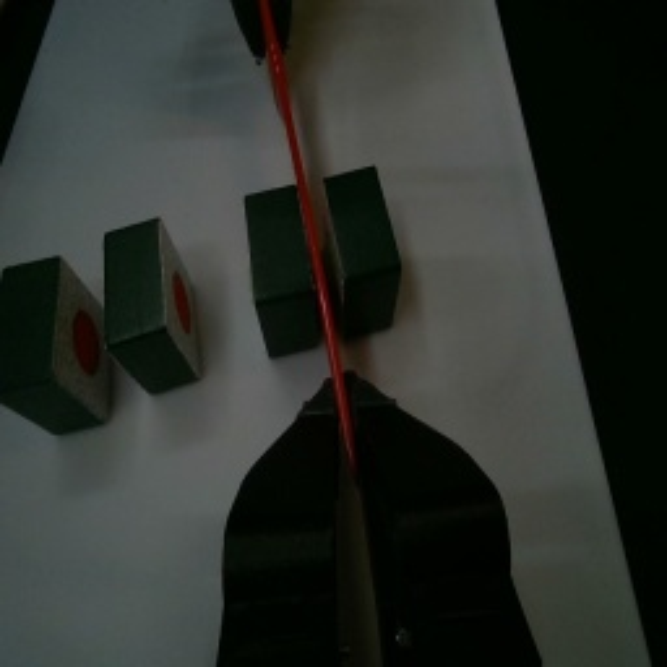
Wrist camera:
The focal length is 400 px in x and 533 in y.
* **point (418,209) distance from viewpoint:** 6 in.
* **Euclidean distance point (600,259) to point (418,209):** 3 in.
* **camera depth of point (233,444):** 5 in.
* **point (22,272) depth value:** 5 in.
